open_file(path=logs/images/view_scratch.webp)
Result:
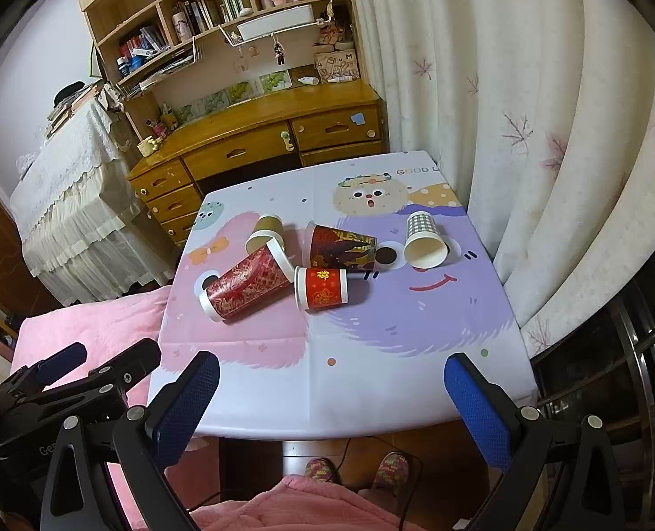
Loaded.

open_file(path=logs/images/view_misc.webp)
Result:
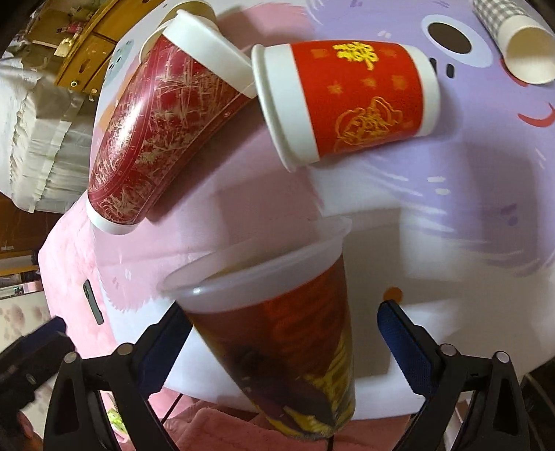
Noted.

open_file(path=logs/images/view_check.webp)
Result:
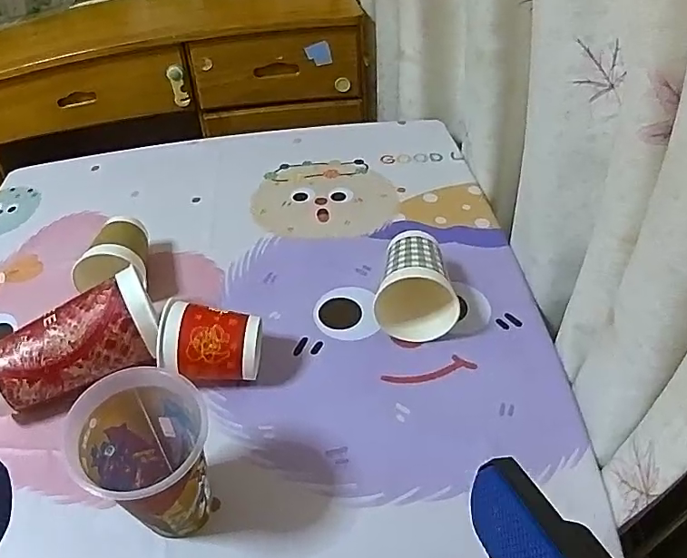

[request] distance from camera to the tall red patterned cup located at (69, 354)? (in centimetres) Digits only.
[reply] 46.3
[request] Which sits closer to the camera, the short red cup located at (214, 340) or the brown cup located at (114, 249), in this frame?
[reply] short red cup
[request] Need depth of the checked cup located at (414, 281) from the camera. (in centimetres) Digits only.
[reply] 55.2
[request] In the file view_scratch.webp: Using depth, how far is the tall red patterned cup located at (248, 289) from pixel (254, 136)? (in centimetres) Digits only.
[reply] 89.5
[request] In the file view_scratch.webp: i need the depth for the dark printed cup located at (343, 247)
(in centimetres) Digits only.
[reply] 49.2
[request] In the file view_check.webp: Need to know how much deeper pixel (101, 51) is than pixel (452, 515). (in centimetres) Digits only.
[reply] 65.2
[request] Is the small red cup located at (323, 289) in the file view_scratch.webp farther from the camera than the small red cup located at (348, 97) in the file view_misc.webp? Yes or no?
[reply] Yes.
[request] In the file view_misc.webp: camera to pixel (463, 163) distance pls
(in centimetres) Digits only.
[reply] 11.8
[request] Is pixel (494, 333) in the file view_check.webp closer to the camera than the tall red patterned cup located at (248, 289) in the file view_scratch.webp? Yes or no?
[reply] No.
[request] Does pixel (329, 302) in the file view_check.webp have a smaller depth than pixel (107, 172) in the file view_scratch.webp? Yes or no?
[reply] Yes.
